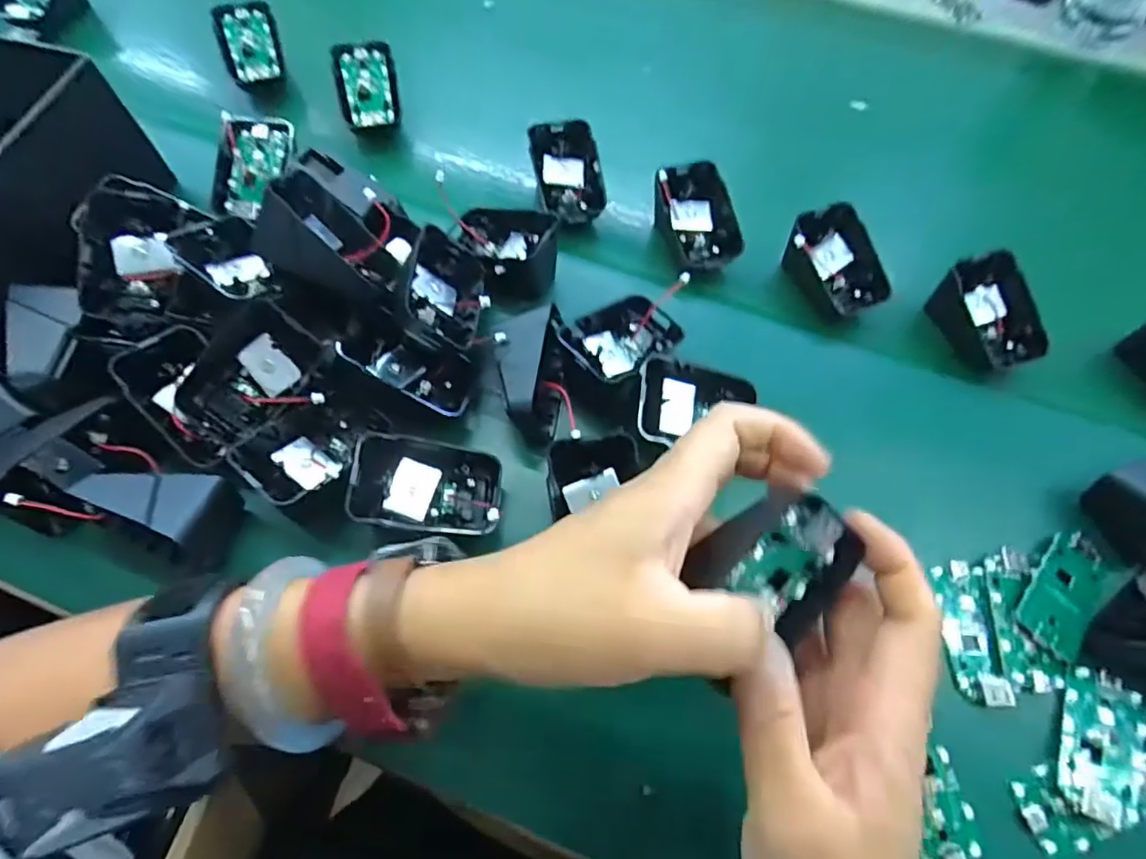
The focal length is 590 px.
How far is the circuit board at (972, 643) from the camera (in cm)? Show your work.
Endpoints: (950, 561), (993, 708)
True size ≈ 7.3 cm
Apparent size = √((993 - 950)² + (708 - 561)²) = 153 px
Depth = focal length · true size / apparent size = 590 · 7.3 / 153 = 28.2 cm
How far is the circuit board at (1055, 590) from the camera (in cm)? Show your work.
Endpoints: (1084, 535), (1042, 649)
True size ≈ 5.9 cm
Apparent size = √((1084 - 1042)² + (649 - 535)²) = 121 px
Depth = focal length · true size / apparent size = 590 · 5.9 / 121 = 28.8 cm
